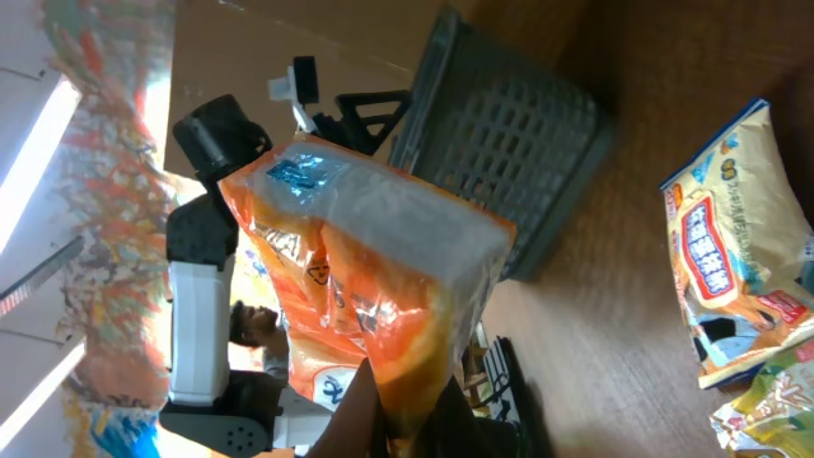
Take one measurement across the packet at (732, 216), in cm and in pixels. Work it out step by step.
True size ≈ 19.0 cm
Endpoints: (713, 139), (767, 357)
Size in pixels = √((767 - 713)² + (357 - 139)²) = 225 px
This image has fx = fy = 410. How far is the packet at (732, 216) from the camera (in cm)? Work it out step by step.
Distance = focal length · true size / size in pixels = 410 · 19.0 / 225 = 34.6 cm
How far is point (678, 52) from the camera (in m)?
0.523
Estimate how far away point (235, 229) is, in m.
0.434
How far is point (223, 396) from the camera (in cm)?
49.6
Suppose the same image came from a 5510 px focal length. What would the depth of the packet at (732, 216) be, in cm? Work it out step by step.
Distance = focal length · true size / size in pixels = 5510 · 19.0 / 225 = 465.3 cm
